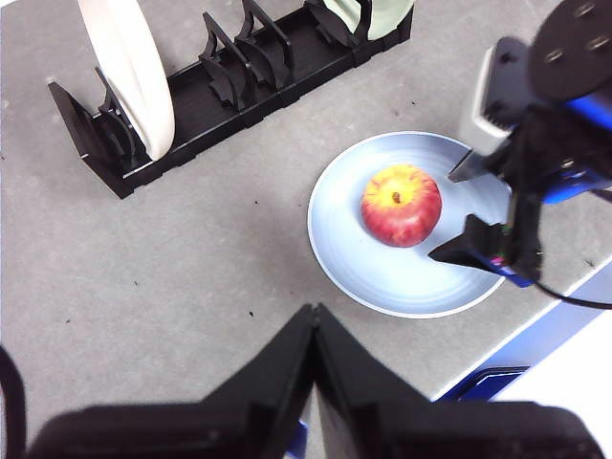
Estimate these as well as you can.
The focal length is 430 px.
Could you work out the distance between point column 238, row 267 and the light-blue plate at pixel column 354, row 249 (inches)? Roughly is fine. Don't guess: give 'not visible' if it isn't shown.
5 inches
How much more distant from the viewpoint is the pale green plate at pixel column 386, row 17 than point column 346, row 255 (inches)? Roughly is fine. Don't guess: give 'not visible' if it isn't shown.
3 inches
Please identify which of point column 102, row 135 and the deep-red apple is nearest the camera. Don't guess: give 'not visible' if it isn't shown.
The deep-red apple
